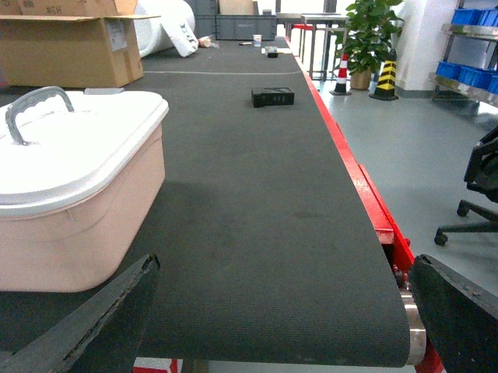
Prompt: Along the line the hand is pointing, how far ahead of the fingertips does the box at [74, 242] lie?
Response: Around 0.160m

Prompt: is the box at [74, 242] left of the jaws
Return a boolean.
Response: True

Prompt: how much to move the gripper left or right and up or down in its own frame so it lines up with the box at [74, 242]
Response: 0.188m left and 0.123m down

